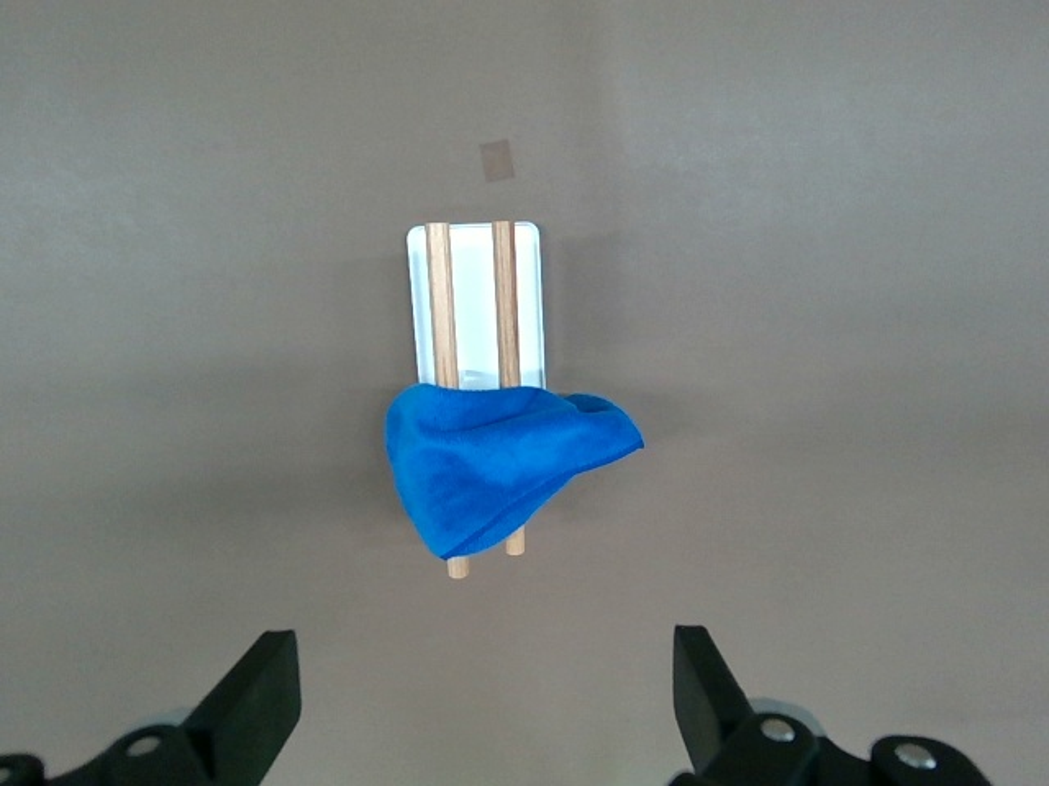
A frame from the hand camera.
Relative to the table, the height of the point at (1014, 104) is 0.0 cm.
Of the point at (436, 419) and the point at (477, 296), the point at (436, 419) is higher.
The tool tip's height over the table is 38.4 cm.
